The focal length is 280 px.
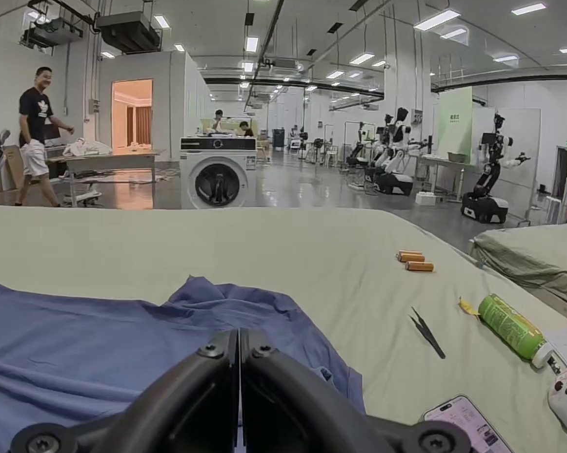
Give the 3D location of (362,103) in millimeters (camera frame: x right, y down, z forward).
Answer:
(2472, -3662, 7693)

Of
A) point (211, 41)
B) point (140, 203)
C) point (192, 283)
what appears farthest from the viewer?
point (211, 41)

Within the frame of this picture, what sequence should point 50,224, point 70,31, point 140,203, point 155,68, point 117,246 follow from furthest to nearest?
point 155,68
point 70,31
point 140,203
point 50,224
point 117,246

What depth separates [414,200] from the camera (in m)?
4.429

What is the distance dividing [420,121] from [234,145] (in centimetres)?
623.5

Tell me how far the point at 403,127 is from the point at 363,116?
3911 mm

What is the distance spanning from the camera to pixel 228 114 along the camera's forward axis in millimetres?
7743

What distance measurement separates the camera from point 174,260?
23.85 inches

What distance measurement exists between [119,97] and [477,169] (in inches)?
327.97

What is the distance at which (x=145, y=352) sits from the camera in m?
0.328

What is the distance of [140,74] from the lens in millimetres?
5628

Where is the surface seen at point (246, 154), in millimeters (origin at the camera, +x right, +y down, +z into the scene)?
(-277, -548, 2035)

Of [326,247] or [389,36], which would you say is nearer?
[326,247]

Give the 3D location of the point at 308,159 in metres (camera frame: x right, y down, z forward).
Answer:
(0.748, -1.932, 7.830)

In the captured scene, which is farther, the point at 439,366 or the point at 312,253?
the point at 312,253

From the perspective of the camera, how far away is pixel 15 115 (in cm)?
341.5

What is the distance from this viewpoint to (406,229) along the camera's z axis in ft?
3.122

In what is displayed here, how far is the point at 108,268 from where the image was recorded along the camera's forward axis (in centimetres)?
53.4

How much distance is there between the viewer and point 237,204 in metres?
2.158

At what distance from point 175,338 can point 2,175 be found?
6006mm

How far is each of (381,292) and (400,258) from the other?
202 millimetres

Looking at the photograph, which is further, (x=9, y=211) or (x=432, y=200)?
(x=432, y=200)

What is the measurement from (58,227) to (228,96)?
26.395 feet
